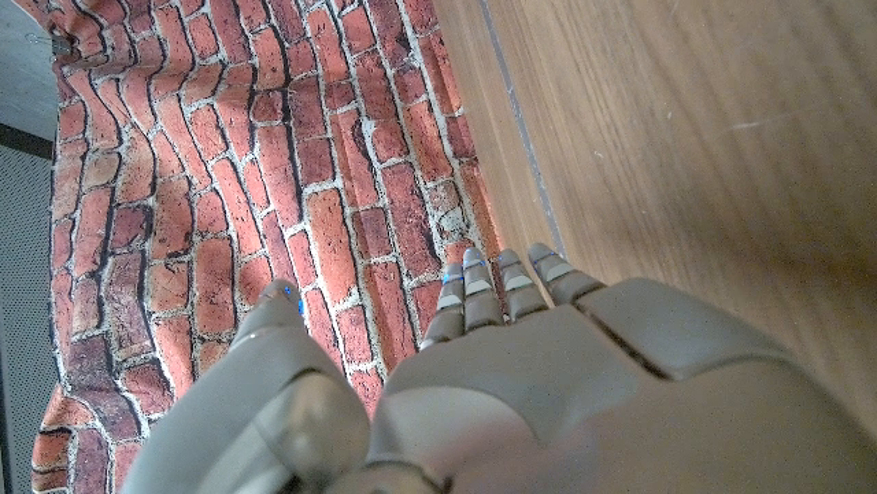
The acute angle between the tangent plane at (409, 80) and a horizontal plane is 87 deg.
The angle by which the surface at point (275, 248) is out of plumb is 32 deg.
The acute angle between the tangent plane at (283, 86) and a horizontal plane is 80 deg.
